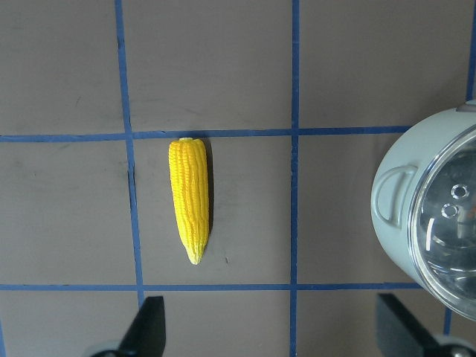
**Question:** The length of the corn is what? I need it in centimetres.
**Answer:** 18.4 centimeters.

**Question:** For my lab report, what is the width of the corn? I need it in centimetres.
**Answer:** 4.7 centimeters.

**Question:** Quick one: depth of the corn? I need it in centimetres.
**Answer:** 45.6 centimeters.

